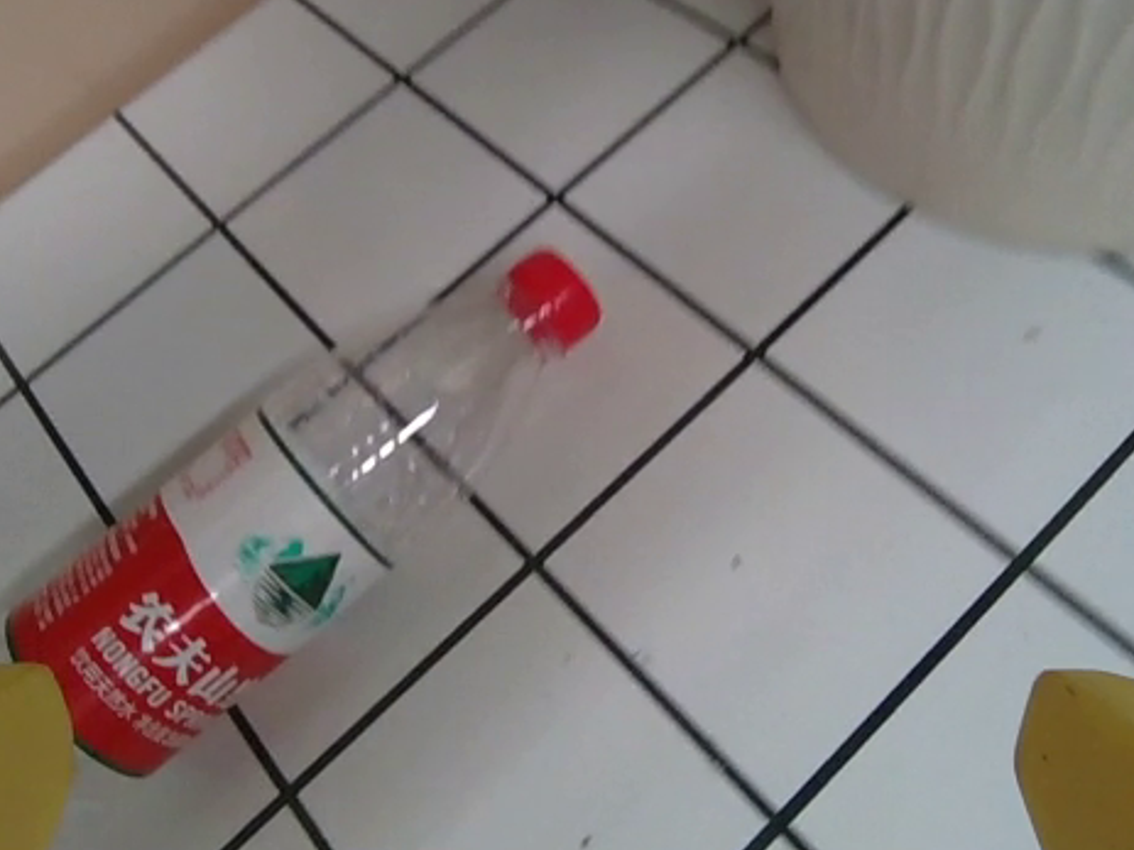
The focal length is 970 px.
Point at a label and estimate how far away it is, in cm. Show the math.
Location: (236, 564)
Opposite edges: (122, 524), (254, 679)
Apparent size = sqrt((254 - 122)**2 + (679 - 524)**2) = 204 px
Real size ~ 5.6 cm
Depth = focal length * real size / apparent size = 970 * 5.6 / 204 = 26.6 cm
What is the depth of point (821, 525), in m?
0.289
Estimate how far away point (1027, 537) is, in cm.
27.5
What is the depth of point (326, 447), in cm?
28.2
